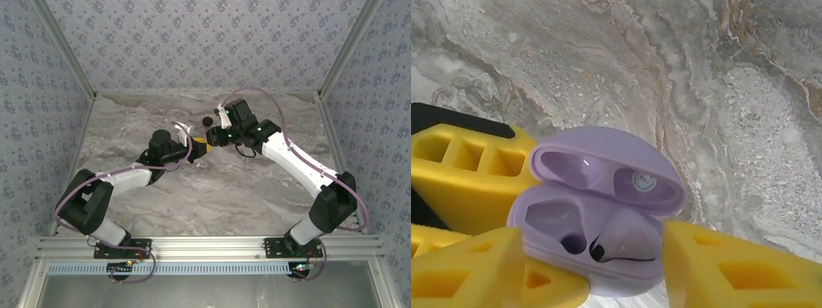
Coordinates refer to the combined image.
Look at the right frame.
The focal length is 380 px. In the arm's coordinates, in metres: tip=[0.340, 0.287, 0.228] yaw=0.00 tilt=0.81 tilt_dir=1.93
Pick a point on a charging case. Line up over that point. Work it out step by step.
Charging case: at (596, 224)
Spot straight below the gripper: (606, 239)
Error right in the image ≈ -0.003 m
Error up in the image ≈ 0.004 m
Image right, in the arm's axes = (cos(yaw), sin(yaw)) = (cos(0.00), sin(0.00)) = (1.000, 0.000)
Image up, in the arm's axes = (-sin(yaw), cos(yaw)) = (0.000, 1.000)
Move = error right × image right + error up × image up = -0.003 × (1.000, 0.000) + 0.004 × (0.000, 1.000) = (-0.003, 0.004) m
New position = tip + move = (0.340, 0.287) + (-0.003, 0.004) = (0.337, 0.291) m
Length of the move = √((-0.003)² + 0.004²) = 0.005 m
Lined up before the move (within 0.02 m)? 0.005 < 0.02, so yes
